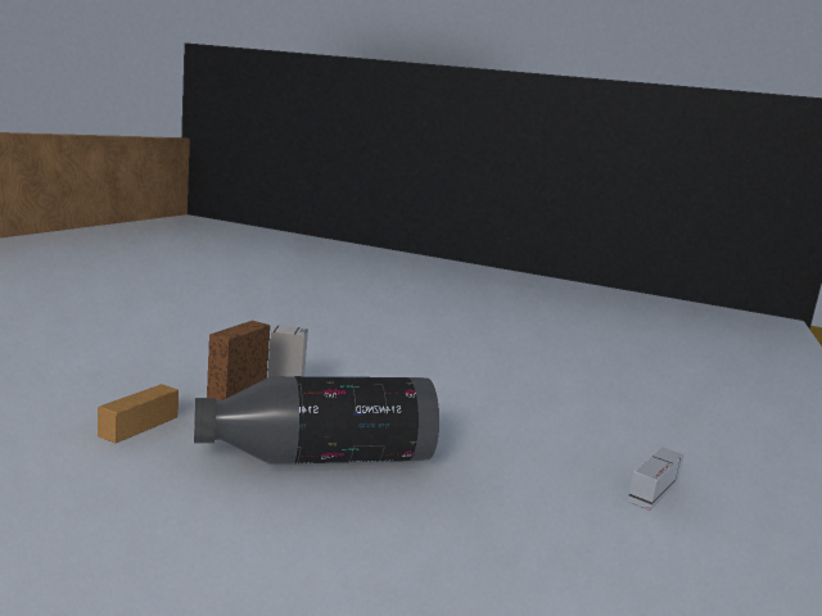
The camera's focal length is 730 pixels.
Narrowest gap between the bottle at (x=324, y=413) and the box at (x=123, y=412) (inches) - 1.9 inches
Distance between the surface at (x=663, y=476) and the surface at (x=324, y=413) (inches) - 9.2 inches
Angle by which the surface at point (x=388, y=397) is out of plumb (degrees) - 54°
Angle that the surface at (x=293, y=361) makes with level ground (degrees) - 90°
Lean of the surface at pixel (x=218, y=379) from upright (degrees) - 0°
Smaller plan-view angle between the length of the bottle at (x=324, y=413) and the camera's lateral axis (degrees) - 15°
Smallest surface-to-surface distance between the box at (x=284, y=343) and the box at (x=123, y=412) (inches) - 3.3 inches
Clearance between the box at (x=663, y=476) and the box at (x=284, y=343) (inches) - 10.8 inches
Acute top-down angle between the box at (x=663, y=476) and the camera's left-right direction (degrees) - 53°
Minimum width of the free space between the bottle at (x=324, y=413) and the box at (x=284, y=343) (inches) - 3.2 inches
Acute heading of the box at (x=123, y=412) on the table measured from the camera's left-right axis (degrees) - 63°
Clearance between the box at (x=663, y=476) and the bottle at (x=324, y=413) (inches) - 5.3 inches
